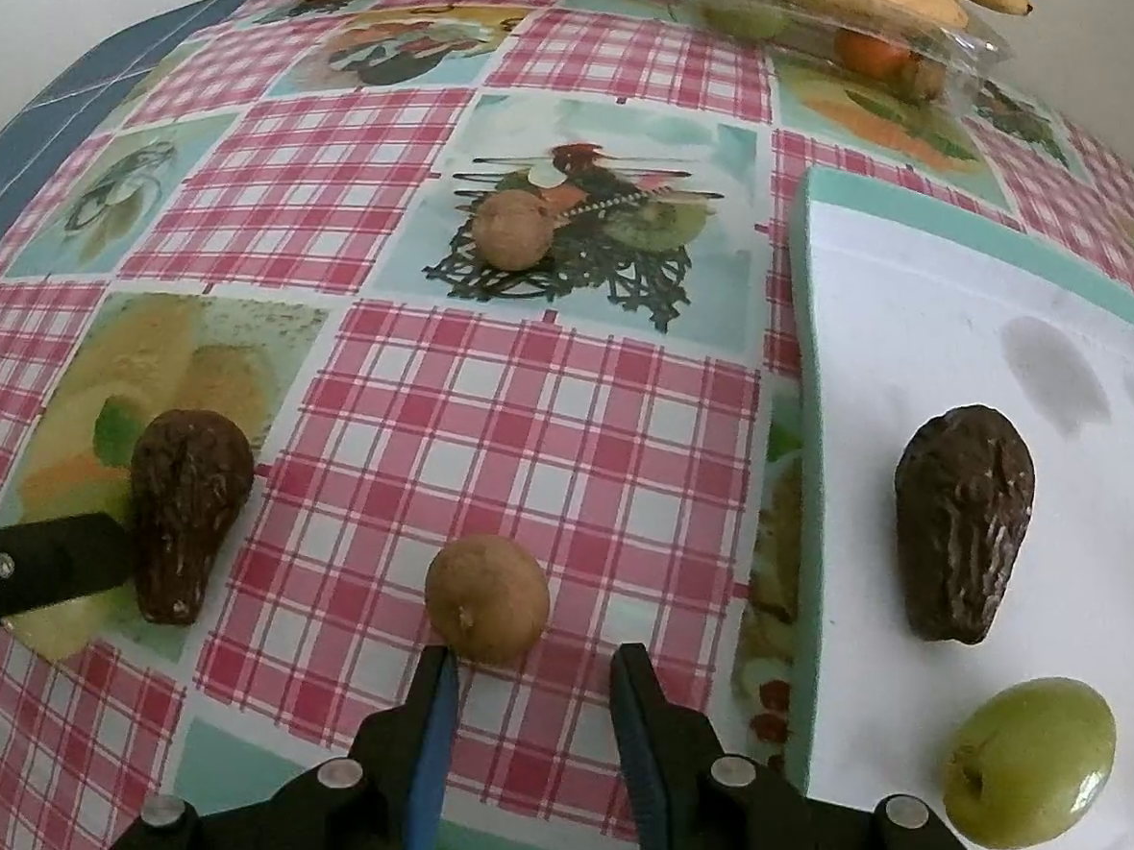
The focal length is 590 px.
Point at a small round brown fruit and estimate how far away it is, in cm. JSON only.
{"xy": [484, 587], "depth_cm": 11.8}
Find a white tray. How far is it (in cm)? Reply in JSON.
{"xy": [927, 309], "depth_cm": 15.4}
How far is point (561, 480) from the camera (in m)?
0.145
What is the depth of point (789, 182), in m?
0.179
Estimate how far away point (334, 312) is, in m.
0.170
